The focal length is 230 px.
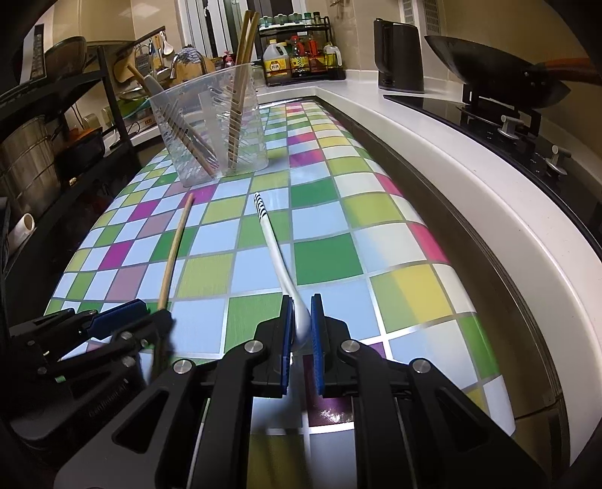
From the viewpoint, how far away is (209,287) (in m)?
0.172

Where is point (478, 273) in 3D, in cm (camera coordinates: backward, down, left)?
(-15.3, 2.3, -15.1)

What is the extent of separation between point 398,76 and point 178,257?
72.9 cm

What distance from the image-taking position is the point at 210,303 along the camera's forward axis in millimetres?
161

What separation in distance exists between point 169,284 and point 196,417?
14.9cm

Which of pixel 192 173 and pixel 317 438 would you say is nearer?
pixel 317 438

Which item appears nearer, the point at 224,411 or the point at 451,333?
the point at 224,411

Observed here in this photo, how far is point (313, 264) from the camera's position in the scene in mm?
175

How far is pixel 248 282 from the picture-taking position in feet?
0.563

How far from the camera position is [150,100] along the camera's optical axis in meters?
0.216

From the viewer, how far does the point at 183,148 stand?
28.1cm

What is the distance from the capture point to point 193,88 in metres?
0.220

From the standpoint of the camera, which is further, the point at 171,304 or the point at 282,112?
the point at 282,112

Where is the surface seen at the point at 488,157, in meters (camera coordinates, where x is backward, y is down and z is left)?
(-0.172, -0.095, -0.201)

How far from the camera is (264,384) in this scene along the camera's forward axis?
0.066 meters

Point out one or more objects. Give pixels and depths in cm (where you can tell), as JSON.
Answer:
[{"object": "dark shelf rack", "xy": [111, 88]}, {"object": "white spoon", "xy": [275, 248], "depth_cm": 18.7}, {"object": "wok", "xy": [500, 72]}, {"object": "black kettle", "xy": [399, 56]}, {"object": "white counter", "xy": [470, 181], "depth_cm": 14.4}]

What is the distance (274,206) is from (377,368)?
0.199m

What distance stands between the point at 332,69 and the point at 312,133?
0.877 metres
